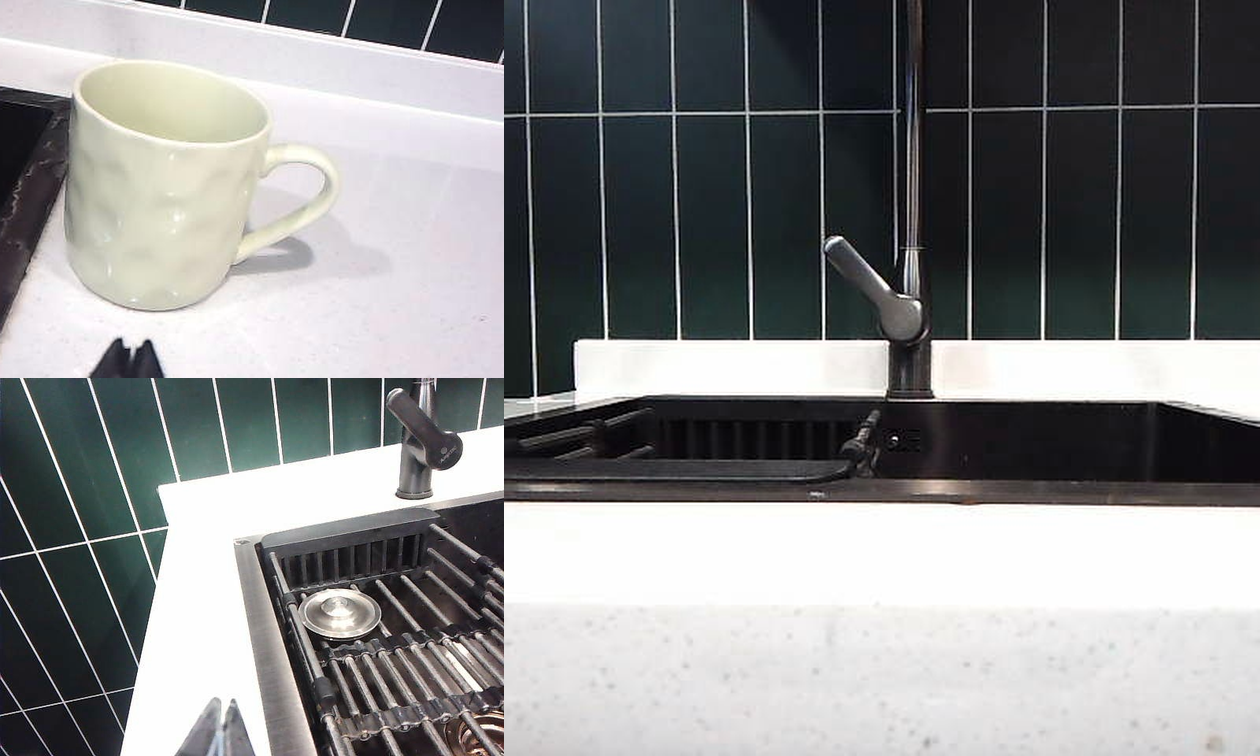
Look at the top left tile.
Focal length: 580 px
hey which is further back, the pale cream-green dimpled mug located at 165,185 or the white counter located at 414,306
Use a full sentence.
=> Of the two, the pale cream-green dimpled mug located at 165,185 and the white counter located at 414,306, the farther is the white counter.
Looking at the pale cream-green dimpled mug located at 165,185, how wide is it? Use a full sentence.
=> Edge to edge, the pale cream-green dimpled mug located at 165,185 spans 0.123 m.
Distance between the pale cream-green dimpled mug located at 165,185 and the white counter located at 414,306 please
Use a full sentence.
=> A straight line from the pale cream-green dimpled mug located at 165,185 to the white counter located at 414,306 would be 0.162 m long.
